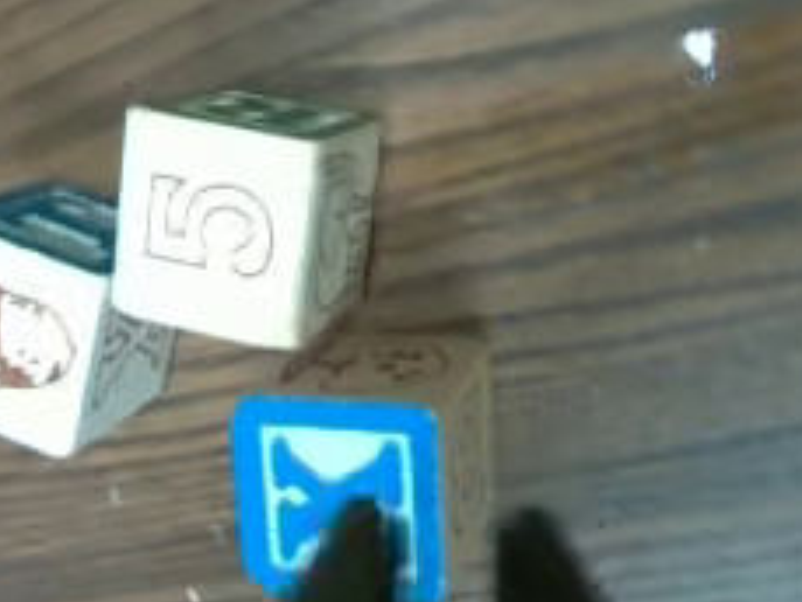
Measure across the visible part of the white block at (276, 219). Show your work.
True span ≈ 3.8 cm
Opposite edges: (116, 207), (371, 227)
Span in the image = √((371 - 116)² + (227 - 207)²) = 256 px
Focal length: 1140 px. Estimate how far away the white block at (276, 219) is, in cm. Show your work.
Depth = focal length × true span / span in the image = 1140 × 3.8 / 256 = 16.9 cm
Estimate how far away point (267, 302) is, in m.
0.158
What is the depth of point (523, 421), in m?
0.184
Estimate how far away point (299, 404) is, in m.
0.157
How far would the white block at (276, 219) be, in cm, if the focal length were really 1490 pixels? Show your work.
Depth = focal length × true span / span in the image = 1490 × 3.8 / 256 = 22.1 cm
